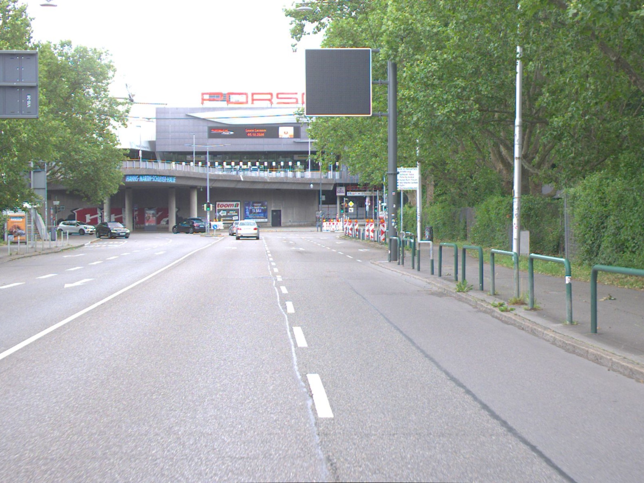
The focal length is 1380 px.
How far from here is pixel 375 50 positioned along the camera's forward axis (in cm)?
4908

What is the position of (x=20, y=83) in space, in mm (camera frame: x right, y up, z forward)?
(-10726, 5569, 49190)

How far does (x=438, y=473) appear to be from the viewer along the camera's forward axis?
8420 mm

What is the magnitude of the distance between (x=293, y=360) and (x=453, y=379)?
2191 mm

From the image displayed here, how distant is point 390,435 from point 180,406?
86.1 inches

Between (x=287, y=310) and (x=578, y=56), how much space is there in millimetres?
18490

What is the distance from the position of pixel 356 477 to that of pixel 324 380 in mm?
5084

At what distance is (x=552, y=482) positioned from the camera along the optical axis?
8.15 m

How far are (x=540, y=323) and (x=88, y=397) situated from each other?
931cm

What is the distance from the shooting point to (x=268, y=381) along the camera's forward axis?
13.3 metres

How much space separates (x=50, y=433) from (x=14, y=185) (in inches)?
2419

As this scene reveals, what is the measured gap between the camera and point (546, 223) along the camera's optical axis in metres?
50.0

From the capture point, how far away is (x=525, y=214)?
5301 centimetres

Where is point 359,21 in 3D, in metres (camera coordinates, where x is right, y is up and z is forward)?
(1.46, 8.46, 53.47)

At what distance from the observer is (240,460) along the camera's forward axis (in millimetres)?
8898

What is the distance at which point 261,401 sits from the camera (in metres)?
11.8

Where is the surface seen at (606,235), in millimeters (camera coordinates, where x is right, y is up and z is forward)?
(7237, 149, 34997)

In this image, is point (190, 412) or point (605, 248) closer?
point (190, 412)

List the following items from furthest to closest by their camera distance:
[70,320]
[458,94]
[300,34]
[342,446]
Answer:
[300,34] > [458,94] > [70,320] > [342,446]

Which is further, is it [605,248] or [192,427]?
[605,248]

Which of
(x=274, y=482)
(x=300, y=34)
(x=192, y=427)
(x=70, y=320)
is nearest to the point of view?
(x=274, y=482)

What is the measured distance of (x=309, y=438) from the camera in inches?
389

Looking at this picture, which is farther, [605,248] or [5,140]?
[5,140]
